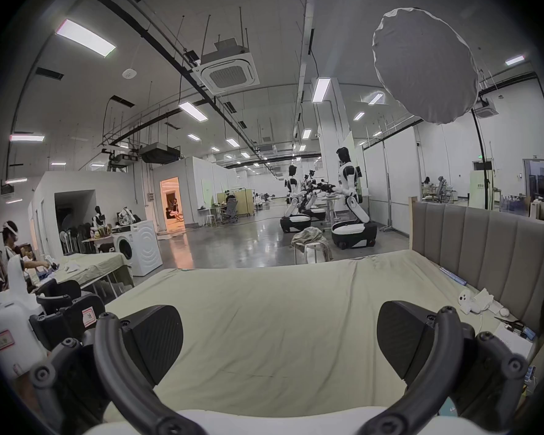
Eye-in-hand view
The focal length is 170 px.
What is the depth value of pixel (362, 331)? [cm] 45.3 cm.
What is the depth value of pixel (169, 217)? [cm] 747.2 cm.
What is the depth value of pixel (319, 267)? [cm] 104.4 cm.
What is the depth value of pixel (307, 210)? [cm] 515.6 cm.
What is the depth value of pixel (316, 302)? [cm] 68.7 cm.
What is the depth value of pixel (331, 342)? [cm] 44.5 cm.
